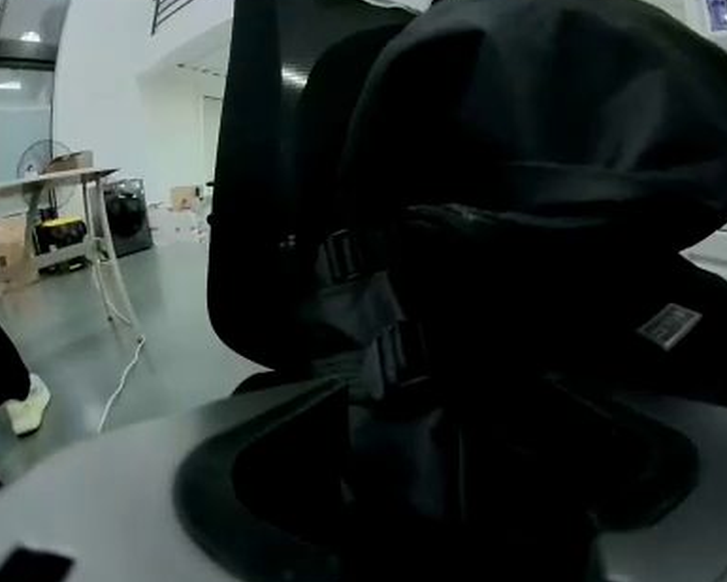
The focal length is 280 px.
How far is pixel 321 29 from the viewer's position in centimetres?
19.0

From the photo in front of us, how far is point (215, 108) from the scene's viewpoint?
14.717ft

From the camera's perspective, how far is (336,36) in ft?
0.623

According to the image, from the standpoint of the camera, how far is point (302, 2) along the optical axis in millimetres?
184

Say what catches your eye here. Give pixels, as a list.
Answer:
- office chair [262,119]
- black backpack [541,176]

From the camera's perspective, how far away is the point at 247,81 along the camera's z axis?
0.188m

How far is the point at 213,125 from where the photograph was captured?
453.9cm
